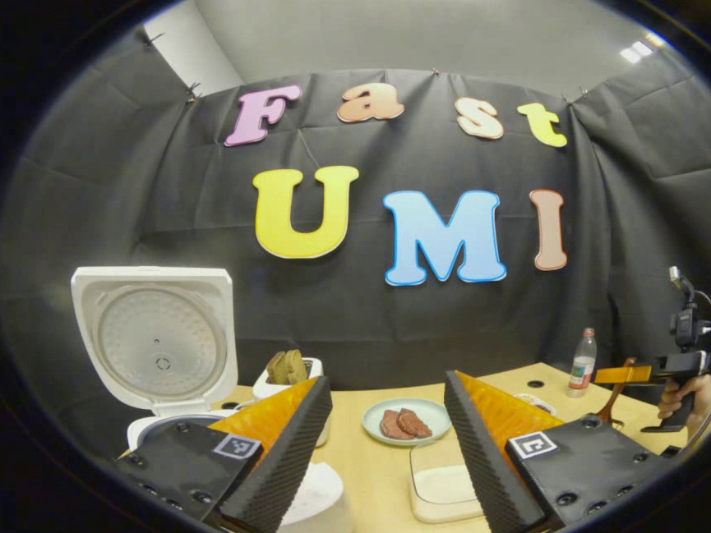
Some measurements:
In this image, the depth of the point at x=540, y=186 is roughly 70.9 cm.
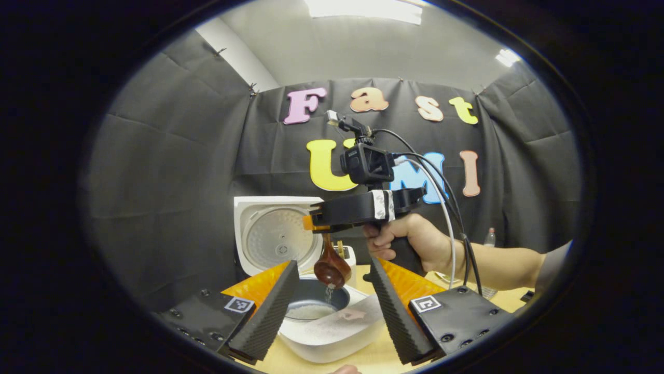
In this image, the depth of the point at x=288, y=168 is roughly 92.9 cm.
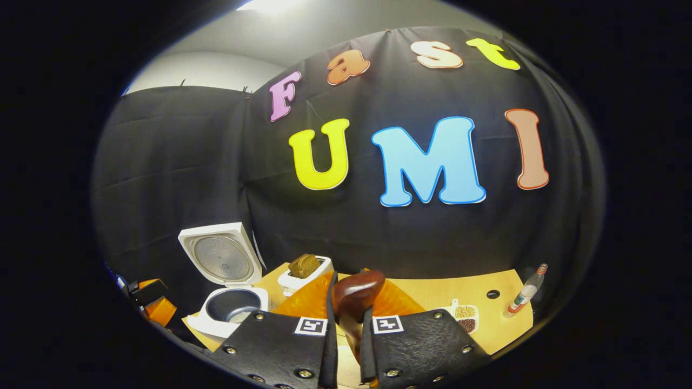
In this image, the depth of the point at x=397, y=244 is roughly 60.8 cm.
